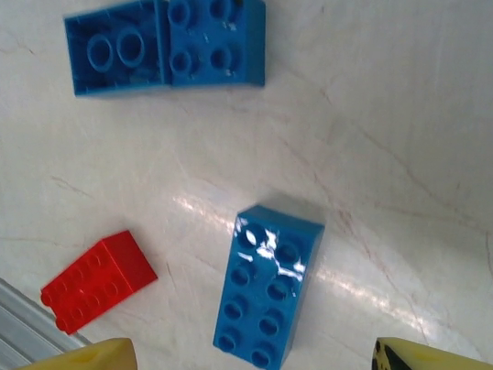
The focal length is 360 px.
Which of the red lego @ x=112, y=270 or the blue square brick @ x=118, y=43 survives longer if the picture is cropped upward from its bottom?

The blue square brick

If the gripper and the red lego @ x=112, y=270 were listed in the camera's left-to-right order, would the red lego @ x=112, y=270 come last?

No

Would a small rightward step of the gripper, as seen by the wrist camera, shrink its side-to-side gap to the red lego @ x=112, y=270?

No

